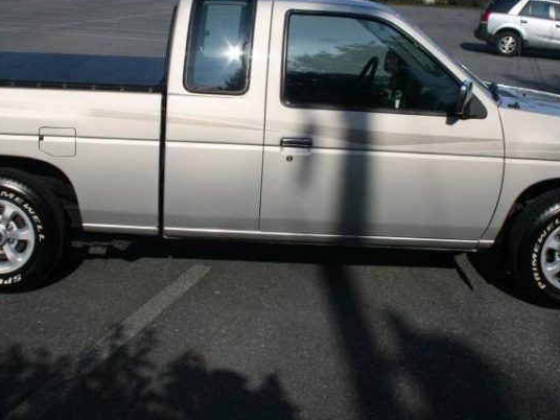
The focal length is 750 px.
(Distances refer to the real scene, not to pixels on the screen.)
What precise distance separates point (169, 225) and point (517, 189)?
2163 mm

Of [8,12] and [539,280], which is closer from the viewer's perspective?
[539,280]

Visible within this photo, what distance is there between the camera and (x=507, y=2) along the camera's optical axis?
22.7 m

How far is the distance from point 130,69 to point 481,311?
2801mm

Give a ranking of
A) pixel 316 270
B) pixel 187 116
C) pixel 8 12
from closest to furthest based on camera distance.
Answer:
1. pixel 187 116
2. pixel 316 270
3. pixel 8 12

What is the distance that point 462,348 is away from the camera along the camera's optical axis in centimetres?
434

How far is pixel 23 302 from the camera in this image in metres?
4.65

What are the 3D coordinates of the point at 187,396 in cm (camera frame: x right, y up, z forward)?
(-45, -90, 368)

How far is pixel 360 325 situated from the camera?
454cm

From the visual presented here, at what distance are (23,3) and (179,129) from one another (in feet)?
126

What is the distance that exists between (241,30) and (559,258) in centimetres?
245

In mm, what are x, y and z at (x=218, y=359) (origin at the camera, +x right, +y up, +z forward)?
(-328, -794, 4035)

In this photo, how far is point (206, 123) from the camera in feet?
14.6

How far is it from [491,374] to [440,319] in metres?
0.68

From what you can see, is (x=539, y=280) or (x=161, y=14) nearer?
(x=539, y=280)

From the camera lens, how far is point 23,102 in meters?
4.44

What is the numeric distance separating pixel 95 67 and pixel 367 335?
255cm

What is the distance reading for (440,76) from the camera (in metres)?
4.64

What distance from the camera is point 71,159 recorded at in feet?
14.8

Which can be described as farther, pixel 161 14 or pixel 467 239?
pixel 161 14

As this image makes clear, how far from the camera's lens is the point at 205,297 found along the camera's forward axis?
4.81 m

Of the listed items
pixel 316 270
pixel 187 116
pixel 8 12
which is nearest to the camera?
pixel 187 116

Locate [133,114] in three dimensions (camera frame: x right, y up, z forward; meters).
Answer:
(-0.88, 0.57, 4.42)
